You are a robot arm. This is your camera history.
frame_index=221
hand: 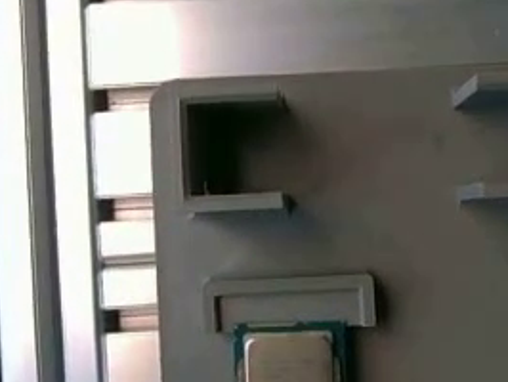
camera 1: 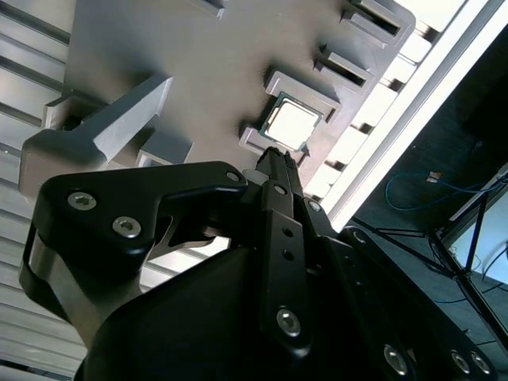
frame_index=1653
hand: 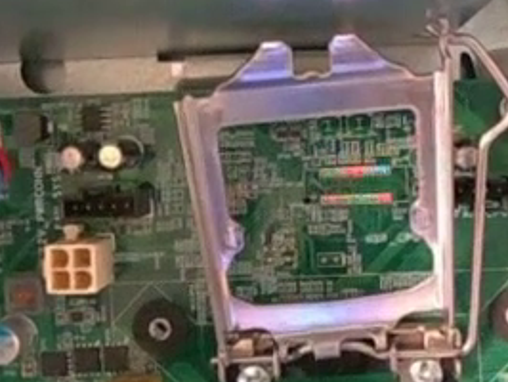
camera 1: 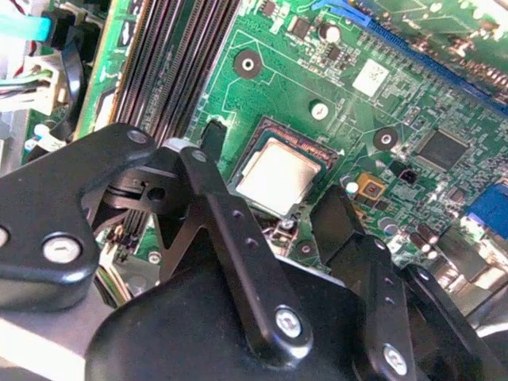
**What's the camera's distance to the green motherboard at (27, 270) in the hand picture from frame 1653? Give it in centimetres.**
16.6

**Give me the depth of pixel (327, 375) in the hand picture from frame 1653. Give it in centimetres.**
16.0

